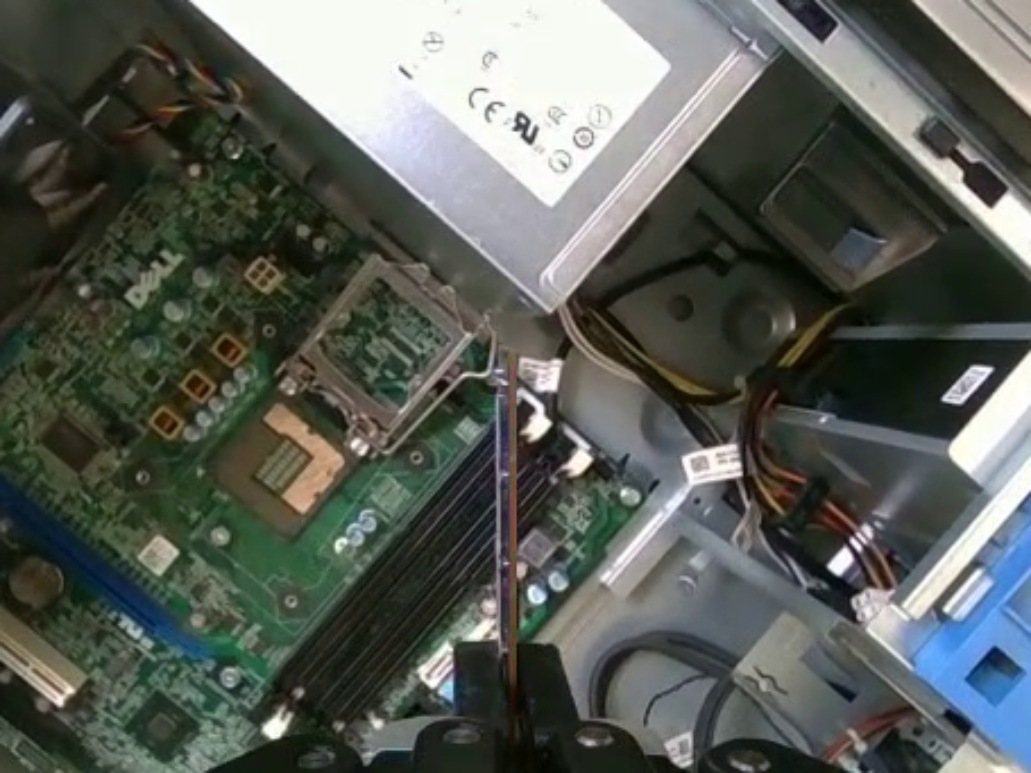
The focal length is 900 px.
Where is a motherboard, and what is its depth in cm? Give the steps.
Pixel: (196, 531)
Edges: (14, 755), (388, 259)
Span in the image = √((388 − 14)² + (755 − 259)²) = 621 px
Physical span ≈ 24.5 cm
Distance = focal length × physical span ÷ span in the image = 900 × 24.5 ÷ 621 = 35.5 cm
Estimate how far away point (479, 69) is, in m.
0.201
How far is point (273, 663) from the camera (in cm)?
35.4
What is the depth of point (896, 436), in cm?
23.5
